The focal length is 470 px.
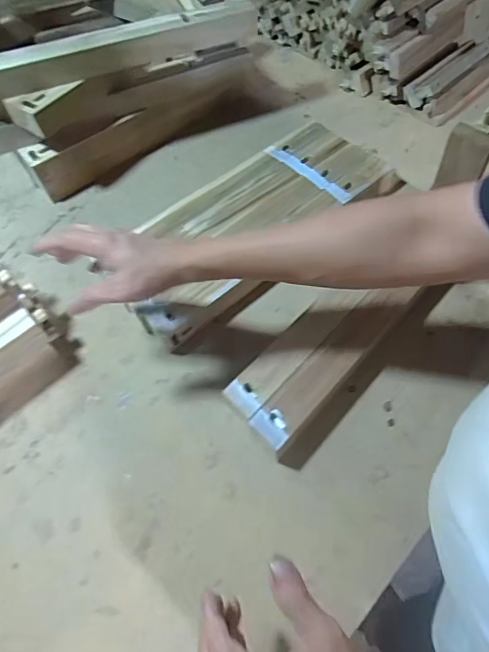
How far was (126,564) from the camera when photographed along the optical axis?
55.7 cm

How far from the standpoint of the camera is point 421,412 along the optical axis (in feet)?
1.93

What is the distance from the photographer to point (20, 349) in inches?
23.93

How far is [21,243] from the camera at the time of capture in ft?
2.54

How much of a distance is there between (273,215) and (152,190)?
0.886 feet

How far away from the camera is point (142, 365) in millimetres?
649

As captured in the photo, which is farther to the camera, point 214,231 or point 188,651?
point 214,231

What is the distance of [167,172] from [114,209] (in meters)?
0.12

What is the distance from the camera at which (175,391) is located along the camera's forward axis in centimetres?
63.1

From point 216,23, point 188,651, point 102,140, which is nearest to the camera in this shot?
point 188,651

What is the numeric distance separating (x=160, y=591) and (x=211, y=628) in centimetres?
15.4

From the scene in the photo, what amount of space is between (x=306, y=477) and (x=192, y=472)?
0.13 m

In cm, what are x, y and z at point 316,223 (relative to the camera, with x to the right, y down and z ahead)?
(7.2, -10.6, 44.4)

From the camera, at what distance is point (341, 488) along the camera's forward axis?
0.56 metres

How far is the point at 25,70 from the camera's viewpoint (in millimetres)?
631

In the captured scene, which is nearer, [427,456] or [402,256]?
[402,256]

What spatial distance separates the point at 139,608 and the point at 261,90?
84.9 centimetres

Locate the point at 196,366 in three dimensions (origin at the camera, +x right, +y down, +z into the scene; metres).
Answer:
(-0.060, 0.043, 0.643)

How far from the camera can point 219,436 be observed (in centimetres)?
60.3

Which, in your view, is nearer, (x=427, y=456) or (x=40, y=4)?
(x=427, y=456)

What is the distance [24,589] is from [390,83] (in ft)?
2.98

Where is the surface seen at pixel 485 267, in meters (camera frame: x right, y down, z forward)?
(0.207, -0.053, 0.383)

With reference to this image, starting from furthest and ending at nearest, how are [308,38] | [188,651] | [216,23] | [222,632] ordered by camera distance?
1. [308,38]
2. [216,23]
3. [188,651]
4. [222,632]
